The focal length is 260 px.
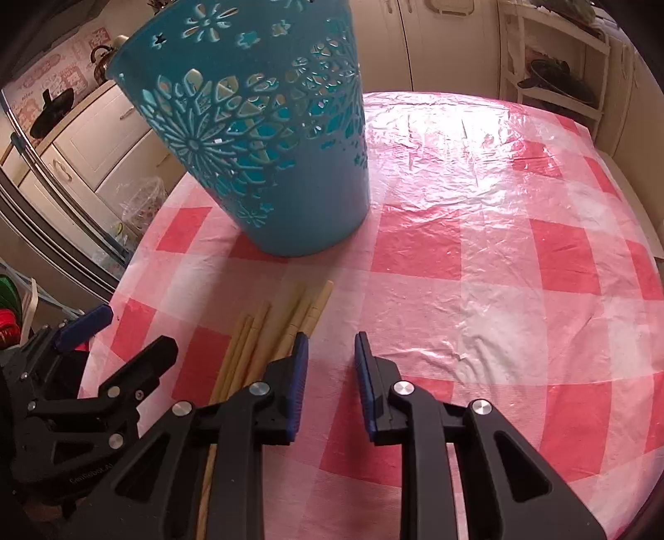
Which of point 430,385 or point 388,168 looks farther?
point 388,168

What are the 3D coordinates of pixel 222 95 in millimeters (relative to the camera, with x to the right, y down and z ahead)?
(-39, -65, 68)

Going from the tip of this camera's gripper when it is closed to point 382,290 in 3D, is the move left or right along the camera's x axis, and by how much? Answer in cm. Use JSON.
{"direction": "right", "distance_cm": 2.8}

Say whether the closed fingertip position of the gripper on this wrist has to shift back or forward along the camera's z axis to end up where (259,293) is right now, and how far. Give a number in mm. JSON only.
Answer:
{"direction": "forward", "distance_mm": 34}

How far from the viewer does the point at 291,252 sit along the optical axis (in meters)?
0.165

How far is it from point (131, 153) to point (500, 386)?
135.7 centimetres

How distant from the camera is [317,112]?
90 millimetres

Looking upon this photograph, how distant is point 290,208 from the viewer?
12.9cm

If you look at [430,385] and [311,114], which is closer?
[311,114]

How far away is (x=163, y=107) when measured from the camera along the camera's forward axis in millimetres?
67

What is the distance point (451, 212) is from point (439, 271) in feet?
0.160

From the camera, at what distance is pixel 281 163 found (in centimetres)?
10.3

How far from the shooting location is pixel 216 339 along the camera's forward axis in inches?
6.00

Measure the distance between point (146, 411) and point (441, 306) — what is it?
21.4cm

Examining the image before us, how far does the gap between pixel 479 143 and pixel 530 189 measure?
2.78 inches

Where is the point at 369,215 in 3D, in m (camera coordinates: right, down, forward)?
(0.026, -0.043, 0.173)

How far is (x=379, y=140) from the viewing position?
0.217 metres

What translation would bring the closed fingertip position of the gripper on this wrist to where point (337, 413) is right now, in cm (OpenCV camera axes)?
(0.1, 3.1, -1.5)

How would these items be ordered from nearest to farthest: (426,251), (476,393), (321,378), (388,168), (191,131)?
(191,131) < (476,393) < (321,378) < (426,251) < (388,168)

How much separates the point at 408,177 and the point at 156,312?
0.235 m

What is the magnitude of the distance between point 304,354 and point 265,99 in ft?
0.343

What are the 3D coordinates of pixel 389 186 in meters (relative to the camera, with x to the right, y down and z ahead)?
(0.044, -0.070, 0.183)

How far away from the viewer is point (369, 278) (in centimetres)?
14.9

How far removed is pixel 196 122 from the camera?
7.6cm

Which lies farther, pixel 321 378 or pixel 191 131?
pixel 321 378

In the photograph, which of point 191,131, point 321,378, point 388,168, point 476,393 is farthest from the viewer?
point 388,168

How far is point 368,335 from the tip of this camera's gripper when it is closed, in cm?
1.9
